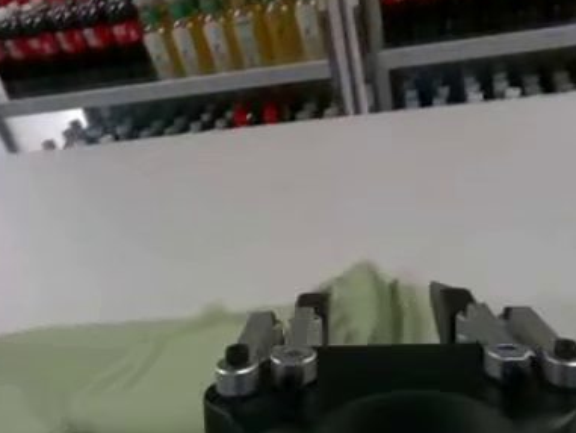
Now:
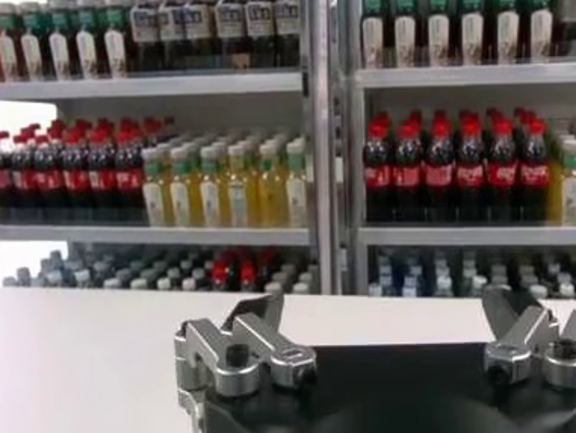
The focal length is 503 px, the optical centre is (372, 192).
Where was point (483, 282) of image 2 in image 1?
[516, 94]
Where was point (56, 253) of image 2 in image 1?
[76, 123]
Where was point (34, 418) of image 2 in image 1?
[94, 265]
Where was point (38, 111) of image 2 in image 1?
out of view
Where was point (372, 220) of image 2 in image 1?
[391, 41]
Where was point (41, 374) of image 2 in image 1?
[90, 226]
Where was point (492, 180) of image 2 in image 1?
out of view
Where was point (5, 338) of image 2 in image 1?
[45, 198]
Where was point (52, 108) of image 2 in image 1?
out of view
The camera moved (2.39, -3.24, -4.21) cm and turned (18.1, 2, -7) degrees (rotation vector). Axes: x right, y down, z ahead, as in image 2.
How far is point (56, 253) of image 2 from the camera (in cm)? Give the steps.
In image 1: (76, 123)
Lens distortion: small
Without the rotation = (76, 123) rotated by (-18.1, -2, 7) degrees = (54, 245)
Disparity in y = 245 − 253 = -8 px, too small to triangulate
Estimated depth ≈ 147.0 cm
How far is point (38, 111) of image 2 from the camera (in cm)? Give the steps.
In image 1: out of view, so can't triangulate
Estimated depth ≈ 176.6 cm
